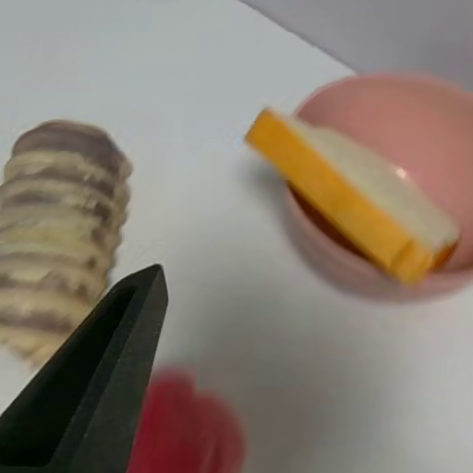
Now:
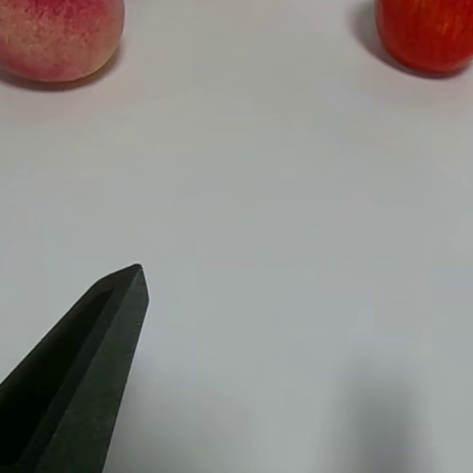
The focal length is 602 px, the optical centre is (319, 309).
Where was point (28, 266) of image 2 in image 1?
out of view
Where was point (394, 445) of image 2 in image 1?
out of view
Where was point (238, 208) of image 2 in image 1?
out of view
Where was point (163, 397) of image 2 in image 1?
out of view
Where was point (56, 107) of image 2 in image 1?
out of view
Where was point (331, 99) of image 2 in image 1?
out of view
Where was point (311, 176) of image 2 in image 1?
out of view
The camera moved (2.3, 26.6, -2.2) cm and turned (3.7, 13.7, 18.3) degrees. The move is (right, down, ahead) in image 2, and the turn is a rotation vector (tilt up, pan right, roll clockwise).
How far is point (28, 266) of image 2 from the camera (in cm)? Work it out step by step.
In image 1: out of view, so can't triangulate
Depth ≈ 23.6 cm
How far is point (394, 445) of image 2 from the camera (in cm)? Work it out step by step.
In image 1: out of view, so can't triangulate
Depth ≈ 21.7 cm
